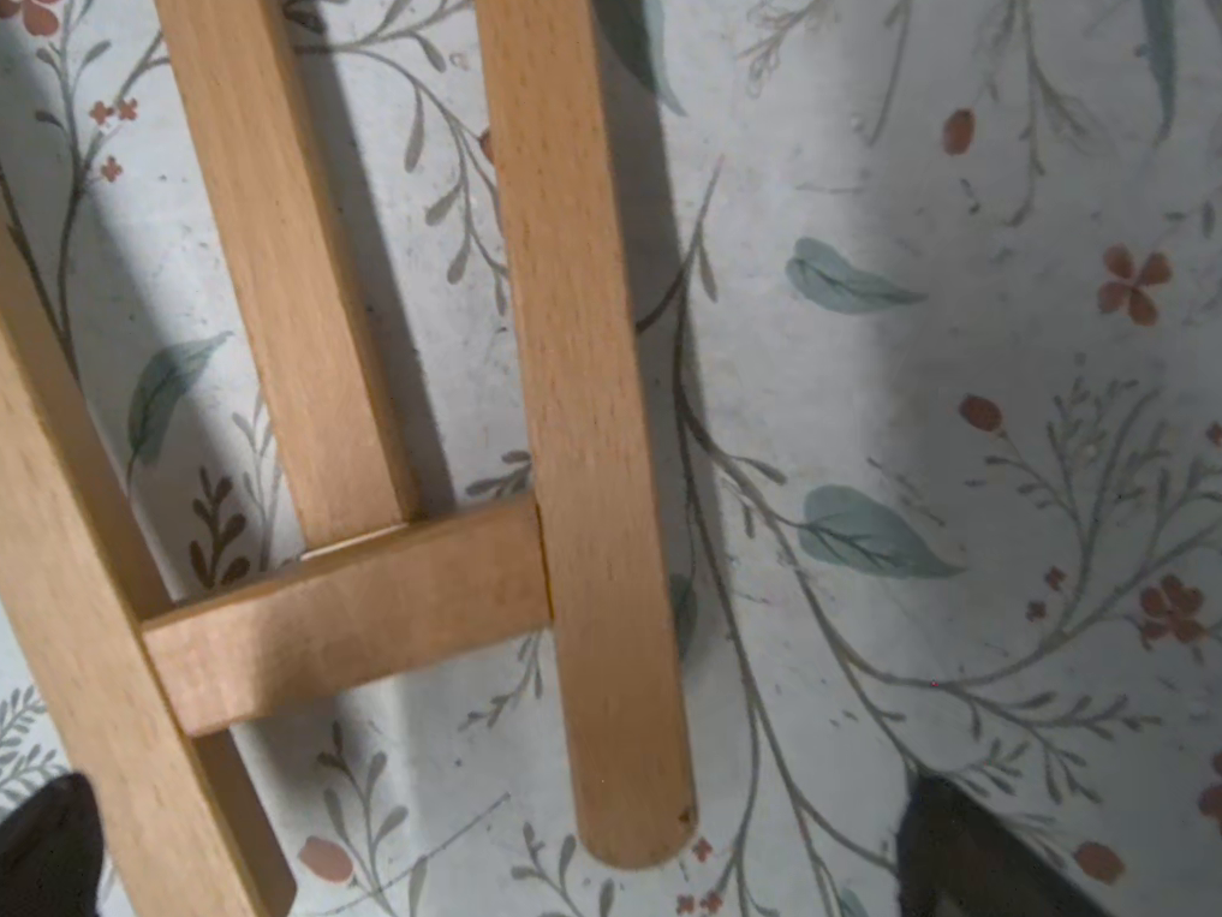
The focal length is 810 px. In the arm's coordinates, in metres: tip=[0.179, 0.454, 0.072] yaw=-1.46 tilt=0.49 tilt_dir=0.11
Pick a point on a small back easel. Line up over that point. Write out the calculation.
Small back easel: at (404, 591)
Spot straight below the gripper: (512, 656)
Gap right in the image ~ -0.017 m
Gap up in the image ~ 0.019 m
Image right, in the arm's axes = (cos(yaw), sin(yaw)) = (cos(-1.46), sin(-1.46)) = (0.111, -0.994)
Image up, in the arm's axes = (-sin(yaw), cos(yaw)) = (0.994, 0.111)
Move = gap right * image right + gap up * image up = -0.017 * (0.111, -0.994) + 0.019 * (0.994, 0.111) = (0.017, 0.019) m
Target = tip + move = (0.179, 0.454) + (0.017, 0.019) = (0.196, 0.473) m
Distance to move = sqrt(0.017**2 + 0.019**2) = 0.025 m
Lined up already (within 0.02 m)? 0.025 >= 0.02, so no
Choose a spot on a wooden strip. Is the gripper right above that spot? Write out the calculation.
Wooden strip: at (196, 851)
Spot straight below the gripper: (512, 656)
Gap right in the image ~ -0.048 m
Gap up in the image ~ -0.019 m
Image right, in the arm's axes = (cos(yaw), sin(yaw)) = (cos(-1.46), sin(-1.46)) = (0.111, -0.994)
Image up, in the arm's axes = (-sin(yaw), cos(yaw)) = (0.994, 0.111)
Move = gap right * image right + gap up * image up = -0.048 * (0.111, -0.994) + (-0.019) * (0.994, 0.111) = (-0.024, 0.046) m
Target = tip + move = (0.179, 0.454) + (-0.024, 0.046) = (0.155, 0.500) m
Distance to move = sqrt((-0.024)**2 + 0.046**2) = 0.052 m
Lined up (within 0.02 m)? 0.052 >= 0.02, so no
